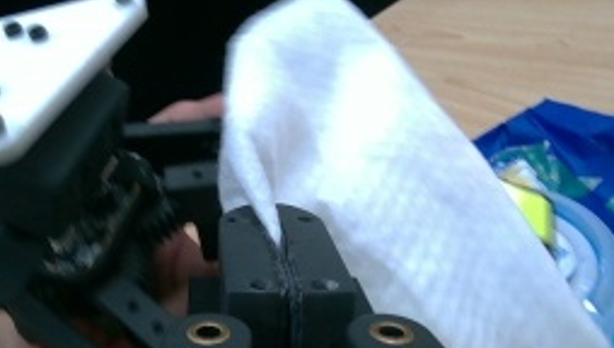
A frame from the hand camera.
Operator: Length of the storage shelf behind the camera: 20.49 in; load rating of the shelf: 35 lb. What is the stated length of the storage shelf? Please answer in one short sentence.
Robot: The stated length of the storage shelf is 20.49 in.
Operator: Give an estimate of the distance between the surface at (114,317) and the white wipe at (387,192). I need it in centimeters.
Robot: 8.1 centimetres
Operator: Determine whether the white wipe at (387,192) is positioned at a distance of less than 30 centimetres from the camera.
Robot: yes
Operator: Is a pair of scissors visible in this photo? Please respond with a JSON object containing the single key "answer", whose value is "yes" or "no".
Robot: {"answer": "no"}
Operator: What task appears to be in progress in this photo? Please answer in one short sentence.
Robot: The gripper appears to be holding a piece of white material.
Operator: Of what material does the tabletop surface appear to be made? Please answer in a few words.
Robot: Light-coloured wood or wood laminate.
